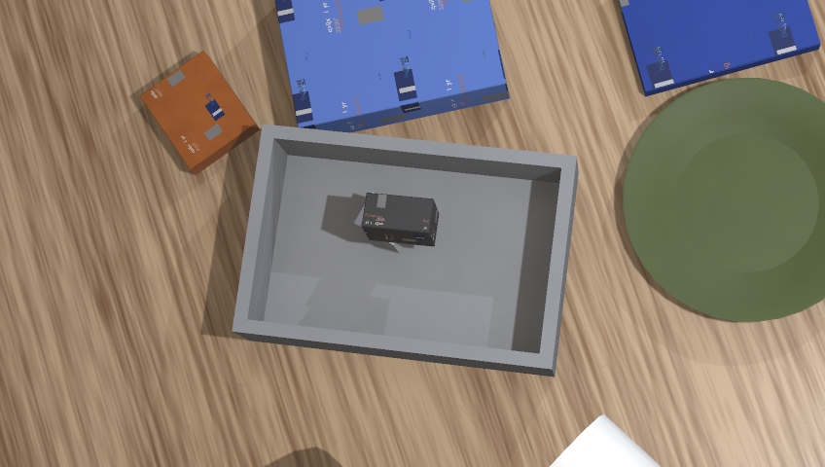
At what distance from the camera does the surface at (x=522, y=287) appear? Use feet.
5.5 feet
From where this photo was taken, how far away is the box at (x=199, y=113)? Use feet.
5.6 feet
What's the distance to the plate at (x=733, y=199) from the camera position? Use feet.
5.4 feet
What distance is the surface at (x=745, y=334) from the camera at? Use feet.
5.4 feet
